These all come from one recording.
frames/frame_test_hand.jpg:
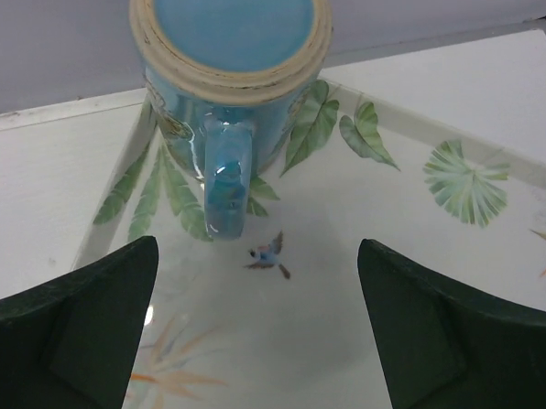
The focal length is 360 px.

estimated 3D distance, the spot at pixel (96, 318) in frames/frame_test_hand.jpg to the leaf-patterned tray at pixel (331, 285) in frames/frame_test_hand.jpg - 16.9 cm.
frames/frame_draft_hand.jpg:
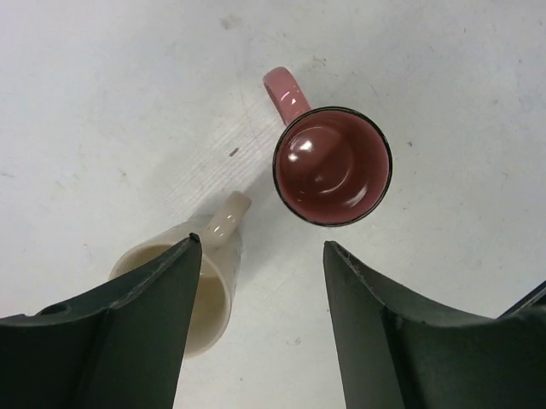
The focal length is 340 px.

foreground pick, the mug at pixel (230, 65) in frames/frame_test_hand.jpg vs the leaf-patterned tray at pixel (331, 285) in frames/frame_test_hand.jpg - The mug.
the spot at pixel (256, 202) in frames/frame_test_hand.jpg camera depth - 23.9 cm.
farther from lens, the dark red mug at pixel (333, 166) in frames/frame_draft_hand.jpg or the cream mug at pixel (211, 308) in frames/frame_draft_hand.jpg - The dark red mug.
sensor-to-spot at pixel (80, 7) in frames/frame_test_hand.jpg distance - 17.2 cm.
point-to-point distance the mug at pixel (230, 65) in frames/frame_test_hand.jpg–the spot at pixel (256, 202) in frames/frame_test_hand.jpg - 11.8 cm.
